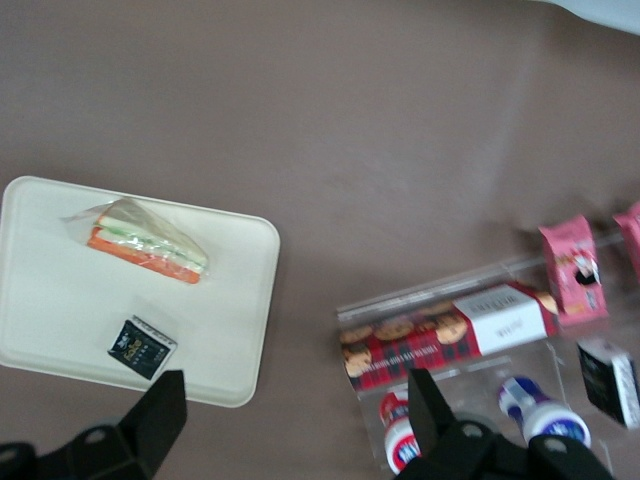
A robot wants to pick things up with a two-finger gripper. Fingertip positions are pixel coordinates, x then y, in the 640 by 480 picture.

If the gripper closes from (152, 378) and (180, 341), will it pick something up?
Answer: Yes

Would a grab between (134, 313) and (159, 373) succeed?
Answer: Yes

